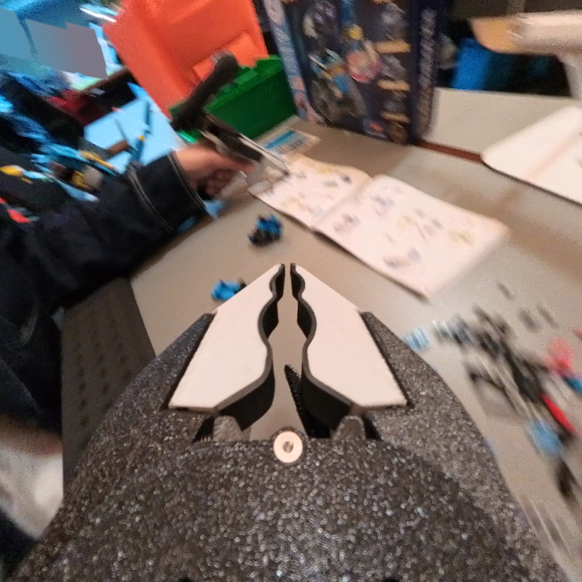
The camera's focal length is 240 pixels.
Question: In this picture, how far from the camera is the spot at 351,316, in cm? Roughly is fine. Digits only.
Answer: 9

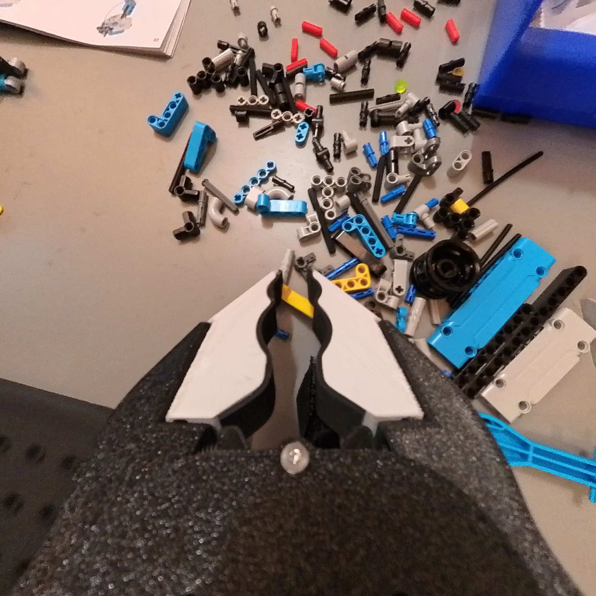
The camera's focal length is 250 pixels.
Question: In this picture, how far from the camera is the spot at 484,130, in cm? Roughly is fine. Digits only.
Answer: 17

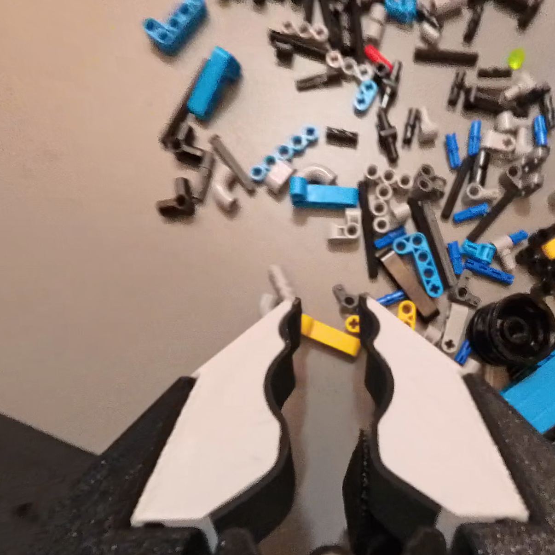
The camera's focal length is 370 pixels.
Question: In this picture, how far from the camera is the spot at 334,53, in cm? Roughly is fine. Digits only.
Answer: 20

